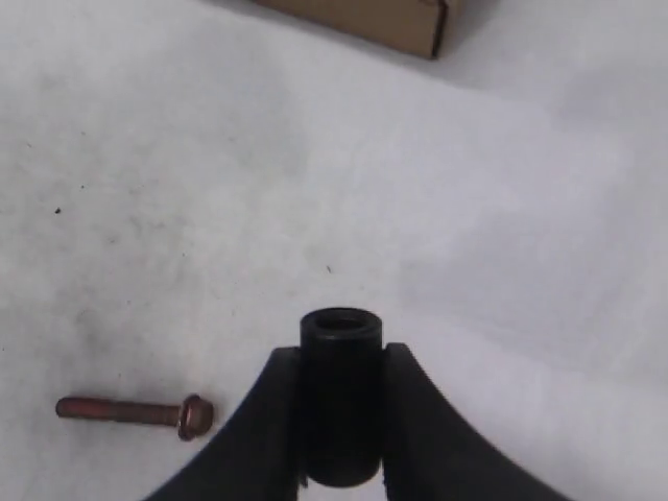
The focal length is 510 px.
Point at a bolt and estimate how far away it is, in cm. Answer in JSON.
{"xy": [135, 411], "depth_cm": 23.8}
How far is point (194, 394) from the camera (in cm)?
24.1
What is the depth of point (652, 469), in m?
0.220
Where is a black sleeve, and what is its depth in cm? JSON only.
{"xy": [339, 407], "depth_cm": 10.2}
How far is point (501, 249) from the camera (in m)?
0.238
